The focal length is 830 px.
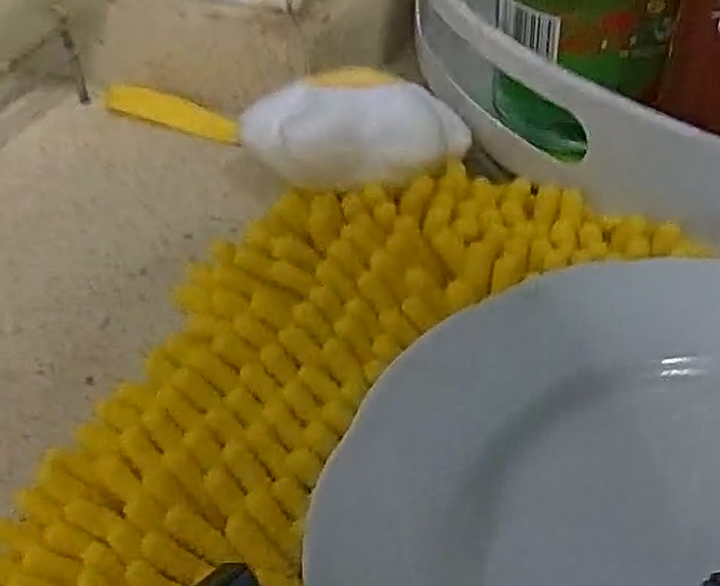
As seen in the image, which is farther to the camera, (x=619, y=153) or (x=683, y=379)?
(x=619, y=153)

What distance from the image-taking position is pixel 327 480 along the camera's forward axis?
16.8 cm

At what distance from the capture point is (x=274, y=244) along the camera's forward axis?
0.228 metres

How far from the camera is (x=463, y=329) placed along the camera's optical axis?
19.3cm

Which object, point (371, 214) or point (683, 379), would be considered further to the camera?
point (371, 214)

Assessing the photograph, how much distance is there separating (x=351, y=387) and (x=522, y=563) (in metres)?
0.062

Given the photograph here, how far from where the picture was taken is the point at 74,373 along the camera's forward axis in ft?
0.753

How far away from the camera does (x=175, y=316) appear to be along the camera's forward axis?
0.794ft

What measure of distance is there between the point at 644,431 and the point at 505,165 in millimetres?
104

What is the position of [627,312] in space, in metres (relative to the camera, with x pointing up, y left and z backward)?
(-0.004, -0.065, -0.196)

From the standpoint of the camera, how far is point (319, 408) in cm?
19.7

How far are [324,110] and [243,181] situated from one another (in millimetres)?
59

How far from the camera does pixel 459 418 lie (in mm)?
180

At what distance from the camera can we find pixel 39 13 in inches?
12.01

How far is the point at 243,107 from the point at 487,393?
169 mm

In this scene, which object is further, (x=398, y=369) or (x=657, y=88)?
(x=657, y=88)

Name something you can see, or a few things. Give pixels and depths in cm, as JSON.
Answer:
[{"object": "yellow shaggy mat", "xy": [220, 417], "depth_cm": 19.5}, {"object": "white-and-yellow scrubber", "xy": [353, 127], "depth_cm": 23.4}, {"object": "pale blue plate", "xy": [663, 507], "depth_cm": 16.6}]

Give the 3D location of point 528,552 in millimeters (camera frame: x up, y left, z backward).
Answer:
(-53, -34, -162)
